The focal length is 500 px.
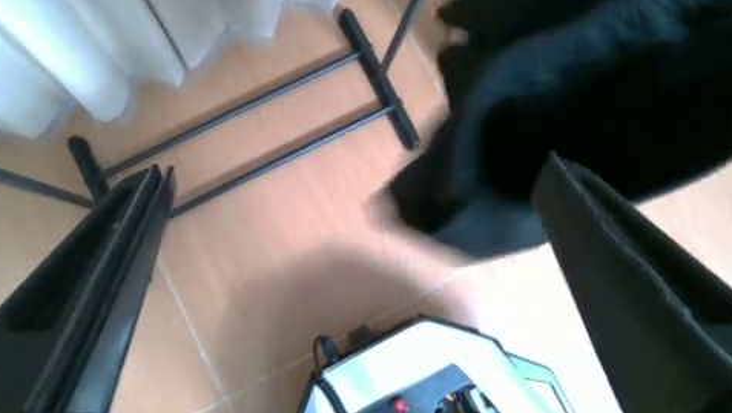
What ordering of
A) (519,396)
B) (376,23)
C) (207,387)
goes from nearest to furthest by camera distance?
(519,396), (207,387), (376,23)

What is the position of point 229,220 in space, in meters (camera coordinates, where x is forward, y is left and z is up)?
(1.214, 0.338, -0.032)

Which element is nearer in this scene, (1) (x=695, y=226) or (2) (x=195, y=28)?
(2) (x=195, y=28)

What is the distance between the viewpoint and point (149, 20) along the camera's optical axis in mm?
896

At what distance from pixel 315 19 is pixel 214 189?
520mm

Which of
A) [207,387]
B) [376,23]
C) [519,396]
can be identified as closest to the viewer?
[519,396]

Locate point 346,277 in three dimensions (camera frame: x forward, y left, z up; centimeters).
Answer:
(123.6, 5.3, -17.0)

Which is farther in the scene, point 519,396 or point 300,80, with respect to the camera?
point 300,80

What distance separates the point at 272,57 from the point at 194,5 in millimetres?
301

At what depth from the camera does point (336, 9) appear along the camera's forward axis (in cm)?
131.6

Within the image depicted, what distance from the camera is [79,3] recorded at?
830mm

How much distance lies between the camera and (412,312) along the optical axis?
1245 mm

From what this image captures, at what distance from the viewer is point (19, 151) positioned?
115.8 cm

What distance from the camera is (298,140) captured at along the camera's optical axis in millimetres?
1262

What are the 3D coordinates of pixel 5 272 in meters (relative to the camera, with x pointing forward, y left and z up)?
(1.123, 0.864, -0.159)

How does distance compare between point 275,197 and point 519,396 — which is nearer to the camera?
point 519,396

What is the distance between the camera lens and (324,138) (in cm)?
126.0

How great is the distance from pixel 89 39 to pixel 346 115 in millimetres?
612

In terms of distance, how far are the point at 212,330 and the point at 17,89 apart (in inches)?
26.29

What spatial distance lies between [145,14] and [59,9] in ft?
0.464

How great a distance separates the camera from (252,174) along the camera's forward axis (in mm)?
1227

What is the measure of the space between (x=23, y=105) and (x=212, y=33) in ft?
1.470

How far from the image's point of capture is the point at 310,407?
36.67 inches
